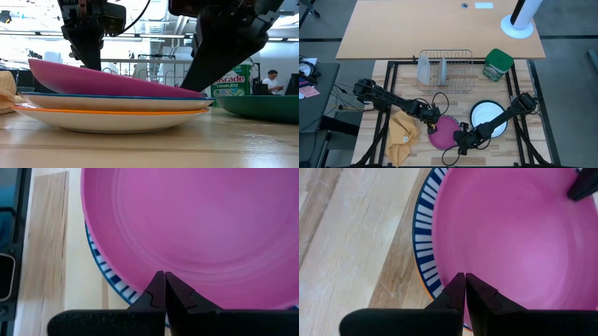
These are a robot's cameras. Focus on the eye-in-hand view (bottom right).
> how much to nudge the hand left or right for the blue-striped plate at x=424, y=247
0.033 meters to the left
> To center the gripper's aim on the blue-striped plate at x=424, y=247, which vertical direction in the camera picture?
up
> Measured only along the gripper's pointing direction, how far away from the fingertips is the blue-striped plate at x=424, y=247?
0.031 meters
